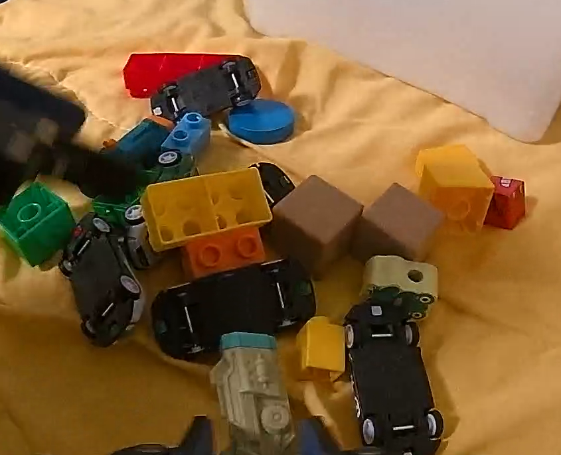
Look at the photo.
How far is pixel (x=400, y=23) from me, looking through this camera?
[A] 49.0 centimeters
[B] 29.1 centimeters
B
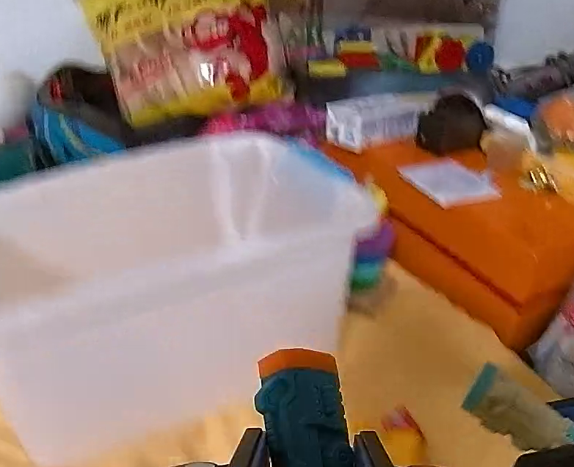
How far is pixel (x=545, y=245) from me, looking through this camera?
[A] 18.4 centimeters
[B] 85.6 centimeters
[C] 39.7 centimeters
C
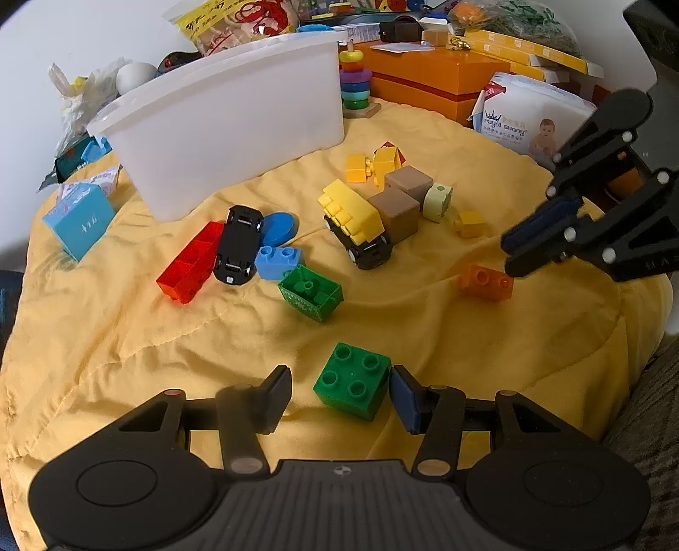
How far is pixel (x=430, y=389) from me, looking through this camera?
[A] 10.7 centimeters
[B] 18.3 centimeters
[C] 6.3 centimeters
A
